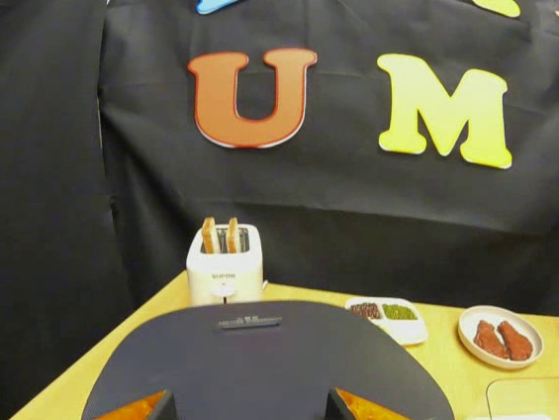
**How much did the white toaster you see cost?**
I can't tell its price from a photo.

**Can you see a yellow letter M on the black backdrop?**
Yes, on the right side.

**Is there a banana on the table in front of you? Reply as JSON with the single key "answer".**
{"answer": "no"}

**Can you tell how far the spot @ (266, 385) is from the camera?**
15.0 cm

